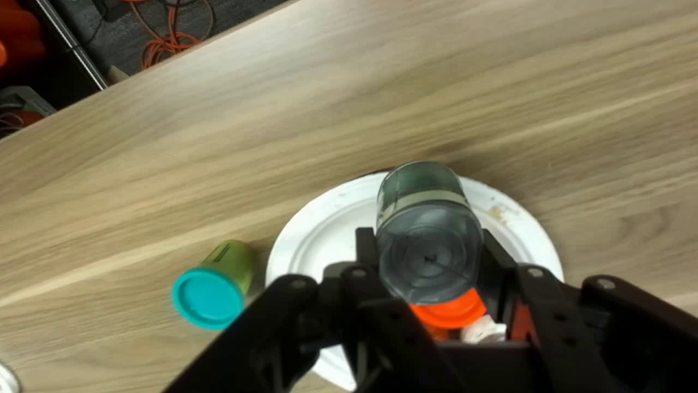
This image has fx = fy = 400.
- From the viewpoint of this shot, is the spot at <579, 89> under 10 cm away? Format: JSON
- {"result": false}
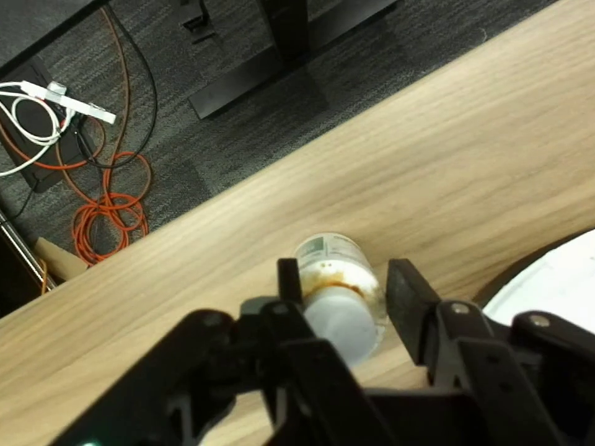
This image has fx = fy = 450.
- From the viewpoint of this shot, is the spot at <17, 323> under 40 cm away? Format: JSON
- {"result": true}
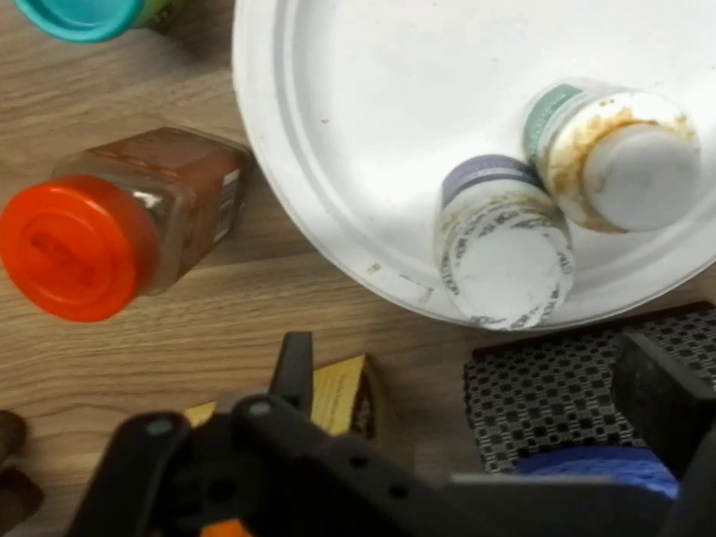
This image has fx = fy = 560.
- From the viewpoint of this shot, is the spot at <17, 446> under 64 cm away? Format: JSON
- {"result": true}
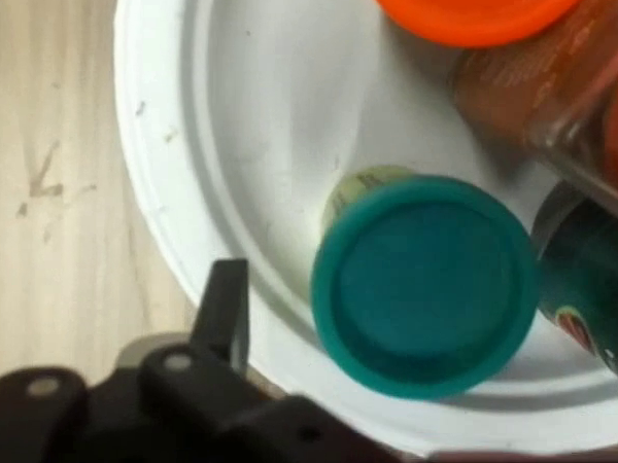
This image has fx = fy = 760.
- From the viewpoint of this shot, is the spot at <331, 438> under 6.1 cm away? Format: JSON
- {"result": false}
